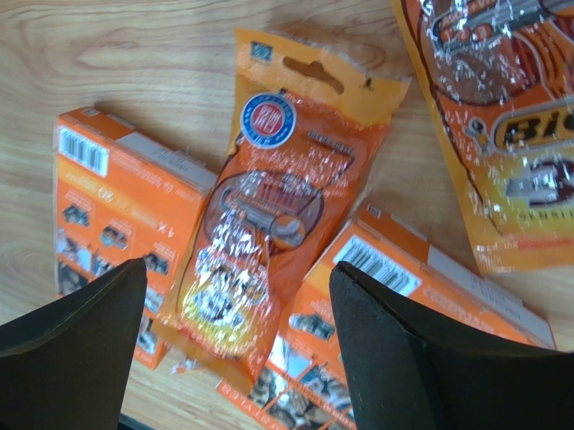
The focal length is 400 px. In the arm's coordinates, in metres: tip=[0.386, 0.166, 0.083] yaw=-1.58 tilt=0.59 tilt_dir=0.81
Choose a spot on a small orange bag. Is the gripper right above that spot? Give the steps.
Small orange bag: at (269, 231)
Going straight down, the gripper lands at: (280, 214)
Error right in the picture: about -0.004 m
Error up in the picture: about -0.008 m
Picture right, in the arm's axes = (cos(yaw), sin(yaw)) = (cos(-1.58), sin(-1.58)) = (-0.009, -1.000)
Picture up, in the arm's axes = (-sin(yaw), cos(yaw)) = (1.000, -0.009)
Move = error right * picture right + error up * picture up = -0.004 * (-0.009, -1.000) + (-0.008) * (1.000, -0.009) = (-0.008, 0.004) m
New position = tip + move = (0.386, 0.166) + (-0.008, 0.004) = (0.378, 0.170) m
Length of the move = sqrt((-0.008)^2 + 0.004^2) = 0.009 m
Lined up (within 0.02 m)? 0.009 < 0.02, so yes
